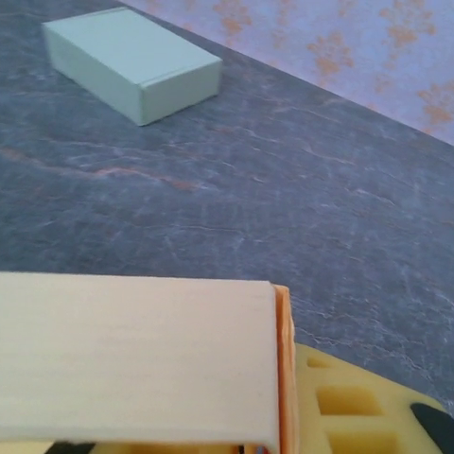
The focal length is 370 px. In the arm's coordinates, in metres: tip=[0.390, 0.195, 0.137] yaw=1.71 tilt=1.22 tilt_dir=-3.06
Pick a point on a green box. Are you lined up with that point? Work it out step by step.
Green box: at (131, 61)
Spot straight below the gripper: (265, 363)
Error right in the picture ≈ -0.115 m
Error up in the picture ≈ 0.307 m
Picture right, in the arm's axes = (cos(yaw), sin(yaw)) = (cos(1.71), sin(1.71)) = (-0.139, 0.990)
Picture up, in the arm's axes = (-sin(yaw), cos(yaw)) = (-0.990, -0.139)
Move = error right × picture right + error up × picture up = -0.115 × (-0.139, 0.990) + 0.307 × (-0.990, -0.139) = (-0.288, -0.157) m
Goal = tip + move = (0.390, 0.195) + (-0.288, -0.157) = (0.102, 0.038) m
Length of the move = √((-0.288)² + (-0.157)²) = 0.328 m
Lined up (within 0.02 m)? 0.328 ≥ 0.02, so no
